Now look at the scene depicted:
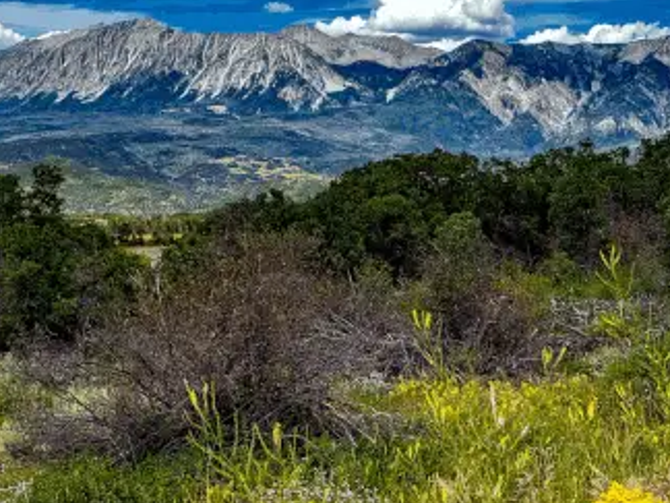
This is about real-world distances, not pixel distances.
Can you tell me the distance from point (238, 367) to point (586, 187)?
1263 inches

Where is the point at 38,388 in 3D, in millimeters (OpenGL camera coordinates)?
(-4804, -2212, -13419)

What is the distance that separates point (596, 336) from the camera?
12.3 meters

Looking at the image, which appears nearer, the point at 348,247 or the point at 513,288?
the point at 513,288

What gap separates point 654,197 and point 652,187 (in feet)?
2.63

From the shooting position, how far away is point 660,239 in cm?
2923

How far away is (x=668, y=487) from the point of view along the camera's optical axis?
3.75 meters

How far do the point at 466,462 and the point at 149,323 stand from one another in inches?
213

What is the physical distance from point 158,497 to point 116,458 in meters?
2.25

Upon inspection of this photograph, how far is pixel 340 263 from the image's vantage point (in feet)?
97.7

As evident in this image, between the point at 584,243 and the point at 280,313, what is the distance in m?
30.2

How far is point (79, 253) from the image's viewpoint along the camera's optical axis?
83.4 feet

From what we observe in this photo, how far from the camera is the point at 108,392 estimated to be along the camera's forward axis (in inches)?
373

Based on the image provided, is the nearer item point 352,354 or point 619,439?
point 619,439

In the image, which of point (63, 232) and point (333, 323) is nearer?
point (333, 323)

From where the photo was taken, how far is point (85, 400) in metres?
10.3

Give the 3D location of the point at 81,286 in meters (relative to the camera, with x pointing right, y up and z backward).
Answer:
(-7.49, -1.01, -24.19)

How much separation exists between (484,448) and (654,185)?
37.5 metres

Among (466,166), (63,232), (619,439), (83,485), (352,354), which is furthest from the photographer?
(466,166)

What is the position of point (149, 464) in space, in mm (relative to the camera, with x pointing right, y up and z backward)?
(-1711, -1998, -7657)

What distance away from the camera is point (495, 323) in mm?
14529

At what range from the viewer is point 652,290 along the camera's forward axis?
19.3m

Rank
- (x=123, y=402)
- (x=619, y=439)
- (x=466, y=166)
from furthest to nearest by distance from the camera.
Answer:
(x=466, y=166)
(x=123, y=402)
(x=619, y=439)
